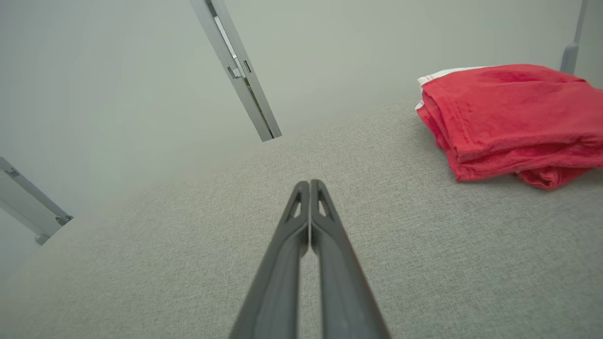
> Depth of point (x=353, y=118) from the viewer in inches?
Point (x=353, y=118) appears at a camera distance of 17.2 in.
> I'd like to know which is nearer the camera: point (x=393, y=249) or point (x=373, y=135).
Looking at point (x=393, y=249) and point (x=373, y=135), the camera sits closer to point (x=393, y=249).
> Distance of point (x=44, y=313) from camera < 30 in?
Yep.
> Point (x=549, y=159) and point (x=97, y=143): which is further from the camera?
Of point (x=549, y=159) and point (x=97, y=143), the one with the larger depth is point (x=97, y=143).
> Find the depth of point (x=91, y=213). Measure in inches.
The camera's distance to point (x=91, y=213) comes out to 20.7 in.
